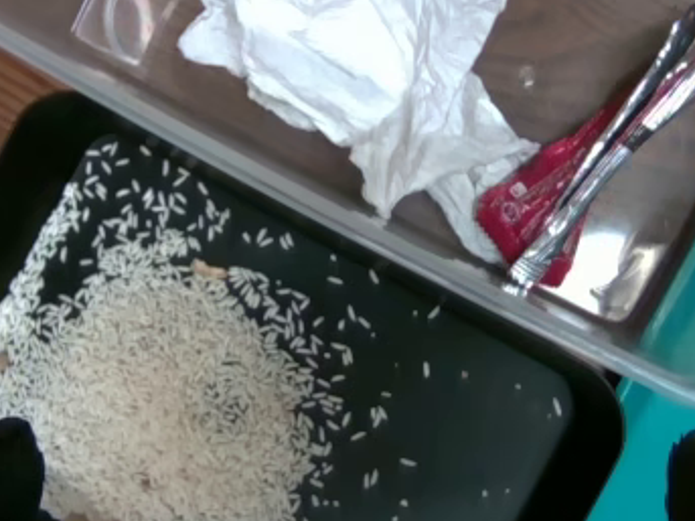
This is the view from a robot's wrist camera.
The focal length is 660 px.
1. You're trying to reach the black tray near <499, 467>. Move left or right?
right
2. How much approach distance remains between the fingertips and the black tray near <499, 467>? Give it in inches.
5.3
